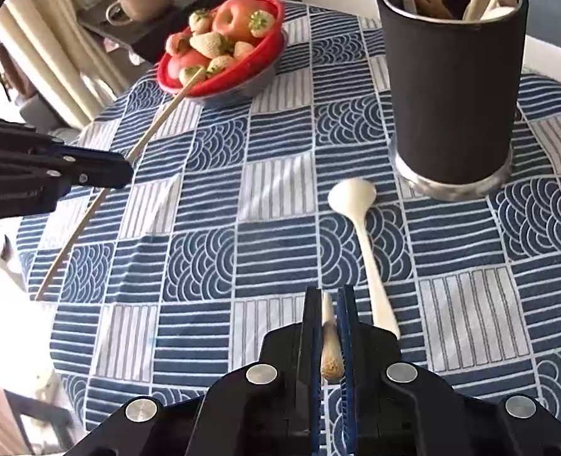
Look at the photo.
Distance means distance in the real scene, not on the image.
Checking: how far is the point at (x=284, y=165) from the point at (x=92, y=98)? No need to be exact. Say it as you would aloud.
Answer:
ninety-six centimetres
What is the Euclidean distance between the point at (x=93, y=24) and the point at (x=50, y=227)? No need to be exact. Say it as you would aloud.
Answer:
fifty-seven centimetres
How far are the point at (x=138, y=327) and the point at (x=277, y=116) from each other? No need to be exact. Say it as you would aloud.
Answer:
twenty-seven centimetres
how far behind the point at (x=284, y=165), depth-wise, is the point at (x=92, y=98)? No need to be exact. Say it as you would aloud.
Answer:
sixty-eight centimetres
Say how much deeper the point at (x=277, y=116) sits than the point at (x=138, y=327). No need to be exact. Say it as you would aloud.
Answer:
ten centimetres
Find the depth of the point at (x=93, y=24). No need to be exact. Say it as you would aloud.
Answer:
seventy-five centimetres
